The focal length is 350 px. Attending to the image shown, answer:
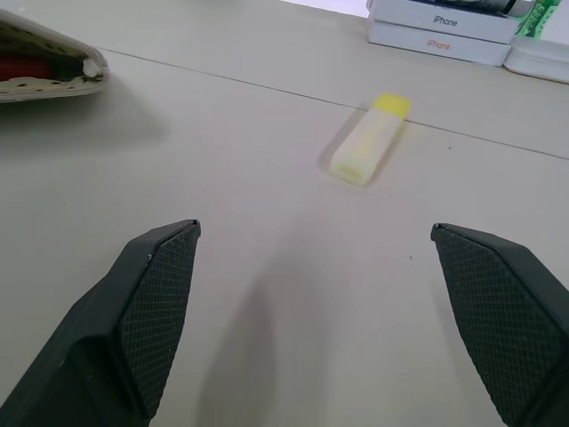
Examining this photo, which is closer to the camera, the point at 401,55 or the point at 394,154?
the point at 394,154

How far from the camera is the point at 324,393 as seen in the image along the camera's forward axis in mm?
106

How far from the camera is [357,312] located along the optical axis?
128mm

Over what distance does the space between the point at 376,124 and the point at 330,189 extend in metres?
0.091

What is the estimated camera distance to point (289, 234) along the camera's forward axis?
154 millimetres

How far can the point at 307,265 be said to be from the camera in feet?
0.465

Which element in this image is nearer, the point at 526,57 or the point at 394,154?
the point at 394,154

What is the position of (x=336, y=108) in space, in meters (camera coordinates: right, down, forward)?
(0.043, -0.080, 0.270)

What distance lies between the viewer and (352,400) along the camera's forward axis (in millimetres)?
105

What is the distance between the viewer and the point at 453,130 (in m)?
0.268

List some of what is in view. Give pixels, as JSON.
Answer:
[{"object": "red marker", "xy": [22, 68]}]

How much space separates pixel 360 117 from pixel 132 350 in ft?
0.777

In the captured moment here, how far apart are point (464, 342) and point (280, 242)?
0.271 ft

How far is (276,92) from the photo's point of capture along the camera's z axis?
0.943 ft

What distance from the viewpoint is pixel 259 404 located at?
0.333ft

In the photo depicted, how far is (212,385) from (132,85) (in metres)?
0.230

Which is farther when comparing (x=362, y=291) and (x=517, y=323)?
(x=362, y=291)

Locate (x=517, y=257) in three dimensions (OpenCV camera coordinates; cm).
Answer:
(4.8, 0.9, 7.0)
